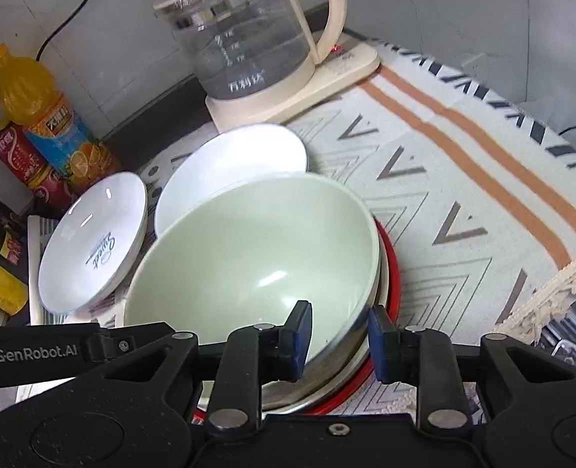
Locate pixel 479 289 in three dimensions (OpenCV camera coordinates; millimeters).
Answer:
(136, 41, 240)

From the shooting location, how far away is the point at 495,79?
0.807 m

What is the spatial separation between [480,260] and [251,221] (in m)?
0.169

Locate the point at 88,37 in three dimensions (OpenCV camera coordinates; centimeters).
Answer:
(-30.1, -27.6, 43.0)

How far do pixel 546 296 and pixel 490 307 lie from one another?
0.152ft

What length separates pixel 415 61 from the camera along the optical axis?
0.414m

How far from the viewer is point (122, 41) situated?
1.506ft

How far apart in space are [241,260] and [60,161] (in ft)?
1.255

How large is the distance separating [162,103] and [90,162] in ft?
0.484

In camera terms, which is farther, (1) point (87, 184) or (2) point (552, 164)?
(1) point (87, 184)

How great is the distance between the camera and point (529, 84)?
2.802 feet

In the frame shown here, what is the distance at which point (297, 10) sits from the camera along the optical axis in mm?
371

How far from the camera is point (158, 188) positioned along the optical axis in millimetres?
462

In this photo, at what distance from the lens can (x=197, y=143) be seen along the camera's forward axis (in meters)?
0.477

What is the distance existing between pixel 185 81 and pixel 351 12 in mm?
310

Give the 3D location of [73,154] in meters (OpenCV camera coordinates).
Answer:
(-0.303, -0.106, 0.449)

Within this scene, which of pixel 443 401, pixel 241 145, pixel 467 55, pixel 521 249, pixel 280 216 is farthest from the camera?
pixel 467 55

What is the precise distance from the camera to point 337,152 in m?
0.370

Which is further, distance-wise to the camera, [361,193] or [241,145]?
[241,145]

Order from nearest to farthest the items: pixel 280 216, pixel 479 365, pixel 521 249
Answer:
pixel 479 365, pixel 280 216, pixel 521 249

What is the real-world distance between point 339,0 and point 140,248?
0.355m

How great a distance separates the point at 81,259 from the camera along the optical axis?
443 mm
